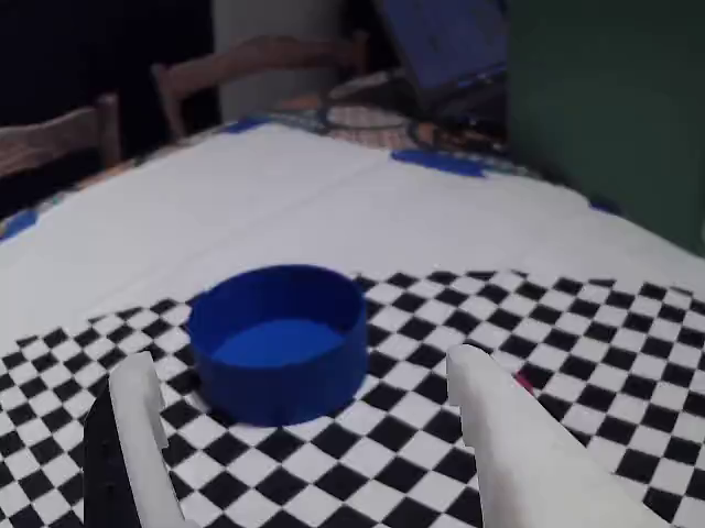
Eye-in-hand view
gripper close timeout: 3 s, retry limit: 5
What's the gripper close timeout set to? The gripper close timeout is 3 s.
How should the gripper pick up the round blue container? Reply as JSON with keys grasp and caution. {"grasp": "pinch the side wall with one finger inside and one outside", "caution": "close gently and keep it level while lifting"}
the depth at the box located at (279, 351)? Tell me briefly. Looking through the camera, the box located at (279, 351) is about 14.1 inches away.
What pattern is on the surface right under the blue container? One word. Checkerboard
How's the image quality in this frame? Soft and slightly blurry
